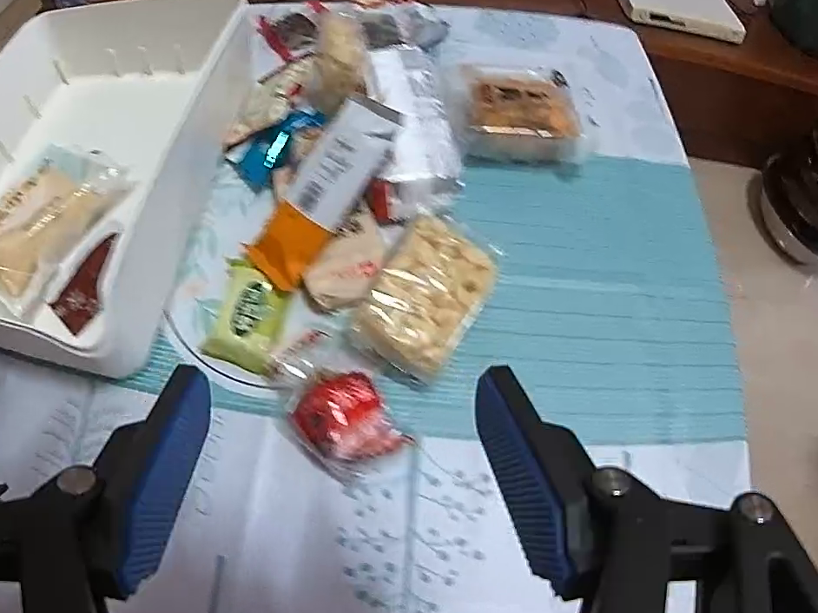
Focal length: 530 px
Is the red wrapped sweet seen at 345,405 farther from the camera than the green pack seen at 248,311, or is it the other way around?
Looks like the green pack.

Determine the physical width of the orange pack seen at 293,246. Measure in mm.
Roughly 41 millimetres.

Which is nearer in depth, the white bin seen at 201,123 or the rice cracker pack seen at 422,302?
Pretty sure it's the rice cracker pack.

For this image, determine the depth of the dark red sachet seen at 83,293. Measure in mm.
That's 345 millimetres.

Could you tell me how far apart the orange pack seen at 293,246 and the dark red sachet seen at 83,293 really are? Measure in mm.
Straight line: 160 millimetres.

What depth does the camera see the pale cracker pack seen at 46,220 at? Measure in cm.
It's about 35.2 centimetres away.

